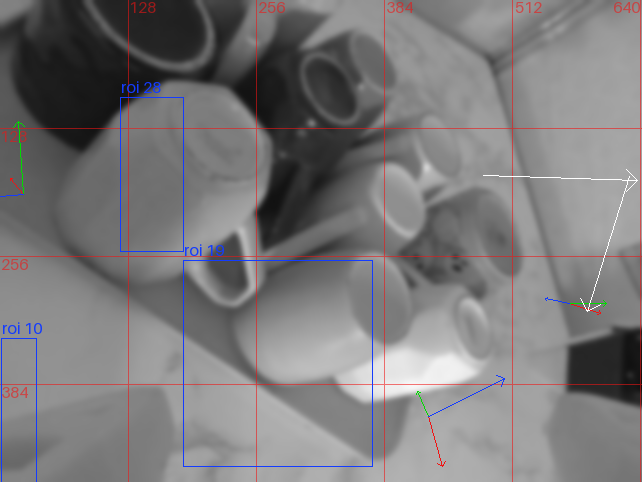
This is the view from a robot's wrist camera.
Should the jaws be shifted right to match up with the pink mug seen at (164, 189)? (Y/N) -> N
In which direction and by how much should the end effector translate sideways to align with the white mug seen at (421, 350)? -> right: 3.8 cm
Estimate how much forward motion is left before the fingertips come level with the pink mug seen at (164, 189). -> approx. 11.6 cm
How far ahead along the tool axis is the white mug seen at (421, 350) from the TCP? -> approx. 16.6 cm
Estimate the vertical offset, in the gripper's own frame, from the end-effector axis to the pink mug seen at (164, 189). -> up: 0.9 cm
